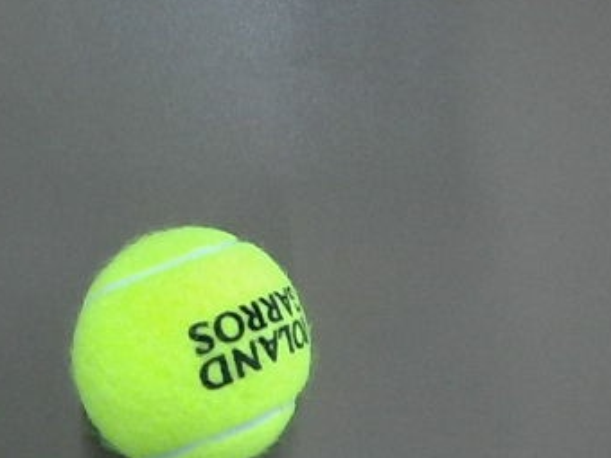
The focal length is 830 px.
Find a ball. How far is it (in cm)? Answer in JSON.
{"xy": [189, 354], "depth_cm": 21.3}
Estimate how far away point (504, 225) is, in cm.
28.8
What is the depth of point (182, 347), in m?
0.214
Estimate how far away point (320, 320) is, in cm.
28.0
